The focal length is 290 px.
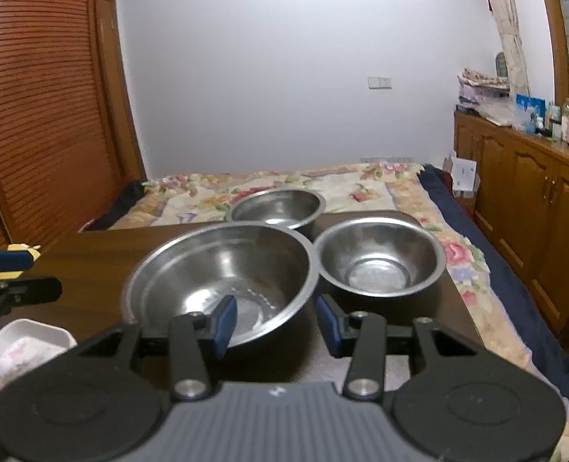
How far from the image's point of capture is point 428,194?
1042mm

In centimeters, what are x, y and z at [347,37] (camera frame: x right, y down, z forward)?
(42.1, -128.5, 161.5)

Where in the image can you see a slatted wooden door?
(38, 110)

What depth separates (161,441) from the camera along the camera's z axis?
39 mm

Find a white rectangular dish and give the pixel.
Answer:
[18, 349]

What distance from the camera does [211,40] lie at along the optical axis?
1.699m

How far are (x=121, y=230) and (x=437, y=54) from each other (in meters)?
2.128

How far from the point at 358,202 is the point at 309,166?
1104 millimetres

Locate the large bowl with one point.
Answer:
[217,274]

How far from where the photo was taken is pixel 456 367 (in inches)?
2.26

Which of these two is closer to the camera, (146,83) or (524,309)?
(524,309)

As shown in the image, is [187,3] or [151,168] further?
[151,168]

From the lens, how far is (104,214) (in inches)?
42.64

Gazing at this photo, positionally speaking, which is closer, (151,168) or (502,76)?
(502,76)

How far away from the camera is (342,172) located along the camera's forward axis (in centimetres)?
132.6

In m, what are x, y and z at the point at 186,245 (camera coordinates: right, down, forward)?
(-0.086, 0.012, 0.249)

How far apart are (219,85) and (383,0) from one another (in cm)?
131.5

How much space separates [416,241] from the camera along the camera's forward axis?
0.926 ft

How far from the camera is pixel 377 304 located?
0.250 m

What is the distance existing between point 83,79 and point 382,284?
1.390 metres
